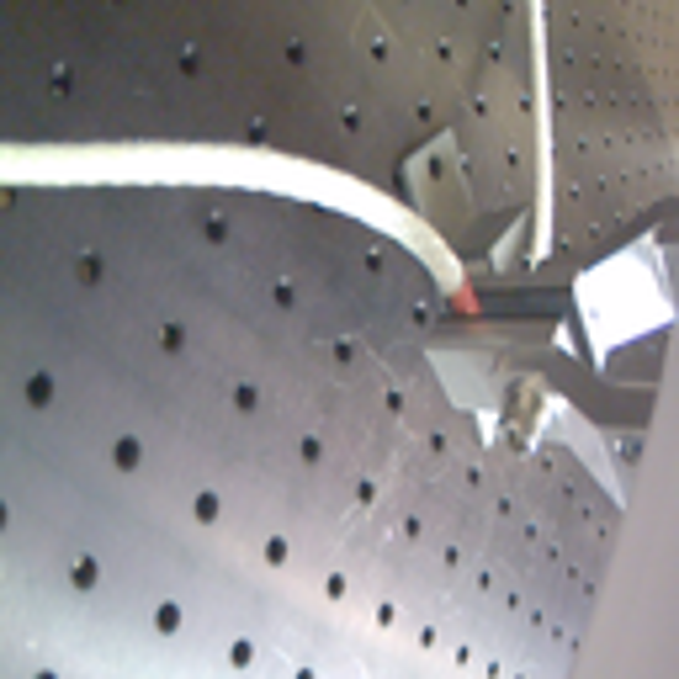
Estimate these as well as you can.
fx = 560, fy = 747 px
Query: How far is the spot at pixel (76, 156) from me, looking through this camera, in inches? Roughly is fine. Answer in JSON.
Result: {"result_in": 5}
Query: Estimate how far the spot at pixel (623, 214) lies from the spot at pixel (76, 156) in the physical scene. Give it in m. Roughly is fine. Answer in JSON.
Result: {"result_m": 0.29}
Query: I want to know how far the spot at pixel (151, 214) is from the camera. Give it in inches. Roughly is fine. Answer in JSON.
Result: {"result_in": 5}
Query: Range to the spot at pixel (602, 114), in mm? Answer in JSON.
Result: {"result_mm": 279}
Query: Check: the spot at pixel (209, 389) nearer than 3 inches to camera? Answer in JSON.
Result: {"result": false}
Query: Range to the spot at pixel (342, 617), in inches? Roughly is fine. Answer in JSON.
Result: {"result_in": 6}
